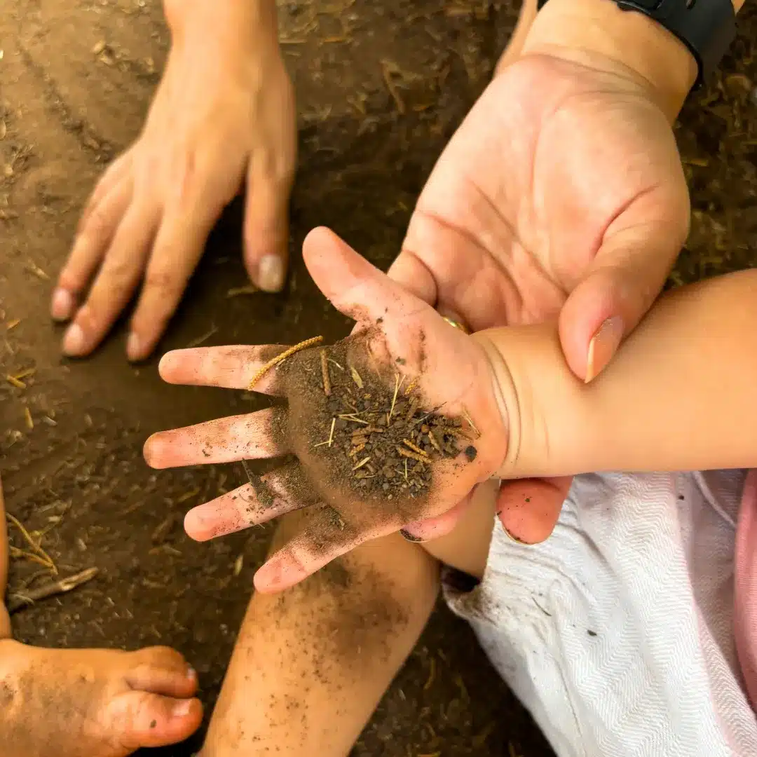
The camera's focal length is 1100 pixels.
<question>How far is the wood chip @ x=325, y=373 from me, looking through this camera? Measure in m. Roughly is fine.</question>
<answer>~0.33 m</answer>
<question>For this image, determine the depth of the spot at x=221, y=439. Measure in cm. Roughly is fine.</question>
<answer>~36 cm</answer>
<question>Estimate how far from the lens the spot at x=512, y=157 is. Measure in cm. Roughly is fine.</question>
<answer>~39 cm</answer>
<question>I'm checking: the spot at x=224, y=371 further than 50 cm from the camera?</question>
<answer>no</answer>
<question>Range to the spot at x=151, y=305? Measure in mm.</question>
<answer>~468 mm</answer>
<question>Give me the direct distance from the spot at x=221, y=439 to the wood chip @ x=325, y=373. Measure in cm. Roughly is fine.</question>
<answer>~5 cm</answer>
